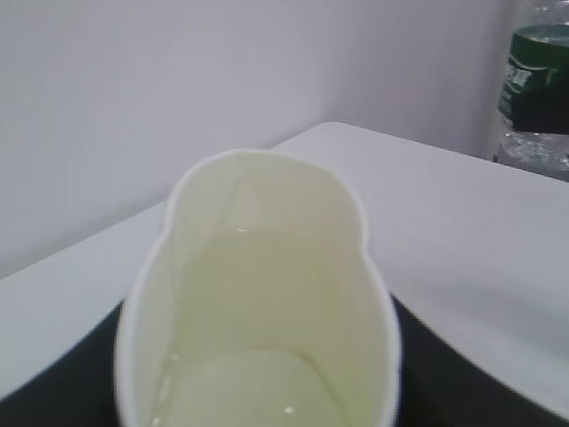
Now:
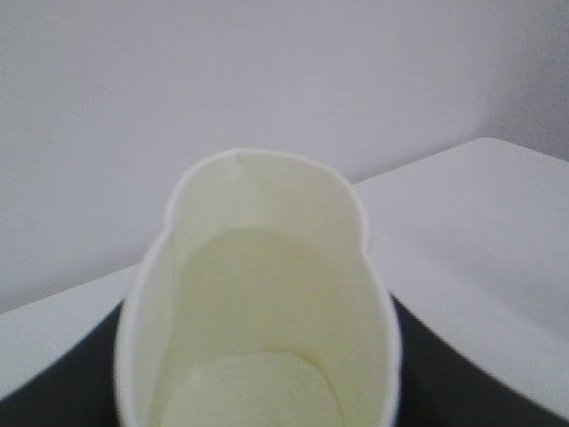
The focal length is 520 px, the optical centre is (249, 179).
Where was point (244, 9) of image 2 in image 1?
[35, 12]
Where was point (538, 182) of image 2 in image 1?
[371, 160]
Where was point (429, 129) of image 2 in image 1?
[270, 120]
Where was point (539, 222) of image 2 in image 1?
[369, 199]
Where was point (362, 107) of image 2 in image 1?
[195, 106]
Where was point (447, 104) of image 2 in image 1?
[284, 94]
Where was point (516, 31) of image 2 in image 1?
[340, 19]
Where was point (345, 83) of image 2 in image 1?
[171, 83]
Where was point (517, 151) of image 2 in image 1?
[354, 133]
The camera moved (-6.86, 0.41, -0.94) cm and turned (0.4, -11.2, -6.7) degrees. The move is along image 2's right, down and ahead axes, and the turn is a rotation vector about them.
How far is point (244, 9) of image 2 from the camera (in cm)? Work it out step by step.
In image 1: (35, 12)
Lens distortion: small
Without the rotation = (35, 12) rotated by (-0.4, 11.2, 6.7) degrees = (166, 8)
Disparity in x = 166 - 244 = -78 px
Pixels from centre = 166 - 249 = -83 px
Depth = (focal length * move right - pixels from centre * move ahead) / disparity = (520 * (-6.86) - (-83) * (-0.94)) / (-78) = (-3567.2 - 78.02) / (-78) = -3645.22 / (-78) = 46.7 cm
